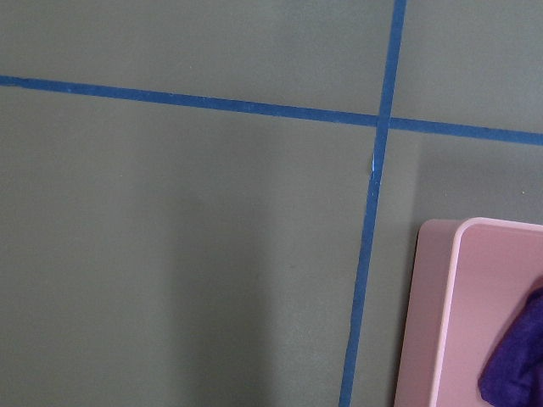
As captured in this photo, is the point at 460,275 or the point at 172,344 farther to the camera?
the point at 172,344

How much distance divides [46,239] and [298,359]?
0.261 metres

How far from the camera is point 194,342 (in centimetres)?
36.5

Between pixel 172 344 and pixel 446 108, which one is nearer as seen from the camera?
pixel 446 108

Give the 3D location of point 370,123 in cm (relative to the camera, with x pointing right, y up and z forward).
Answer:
(8.6, 7.0, 34.7)

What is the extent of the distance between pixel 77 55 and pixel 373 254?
1.070 ft

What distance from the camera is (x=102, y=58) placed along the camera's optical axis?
0.359 metres

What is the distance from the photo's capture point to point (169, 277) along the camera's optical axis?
363mm

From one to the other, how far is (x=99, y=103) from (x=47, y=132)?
0.058 metres

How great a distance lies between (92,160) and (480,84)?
0.354 metres

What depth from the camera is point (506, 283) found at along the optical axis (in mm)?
341

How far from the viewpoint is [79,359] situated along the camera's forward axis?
37.2cm

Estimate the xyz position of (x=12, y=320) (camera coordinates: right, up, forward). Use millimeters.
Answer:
(-250, -114, 375)

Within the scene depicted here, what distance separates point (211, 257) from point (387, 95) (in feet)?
0.702

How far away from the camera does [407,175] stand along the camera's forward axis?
0.346 meters

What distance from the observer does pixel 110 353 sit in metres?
0.370

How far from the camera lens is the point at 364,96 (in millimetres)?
346

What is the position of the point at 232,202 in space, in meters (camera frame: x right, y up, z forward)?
(-0.037, 0.000, 0.357)

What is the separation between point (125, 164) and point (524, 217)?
0.359 meters

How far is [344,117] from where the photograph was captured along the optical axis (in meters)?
0.348

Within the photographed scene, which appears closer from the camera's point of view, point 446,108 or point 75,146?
point 446,108
